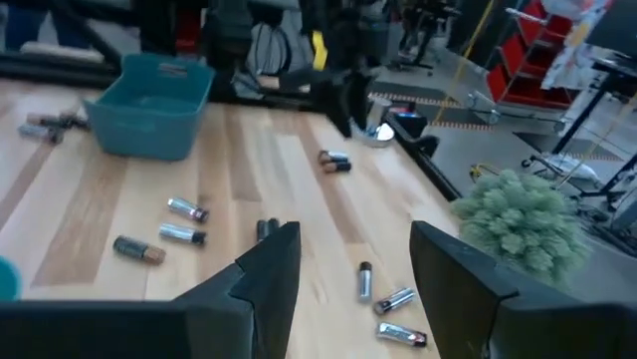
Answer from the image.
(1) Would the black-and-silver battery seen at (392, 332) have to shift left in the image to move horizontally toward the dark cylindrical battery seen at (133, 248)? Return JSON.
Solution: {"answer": "yes"}
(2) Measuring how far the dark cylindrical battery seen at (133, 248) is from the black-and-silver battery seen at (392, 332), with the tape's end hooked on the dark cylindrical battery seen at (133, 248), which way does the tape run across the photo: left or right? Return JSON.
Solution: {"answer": "right"}
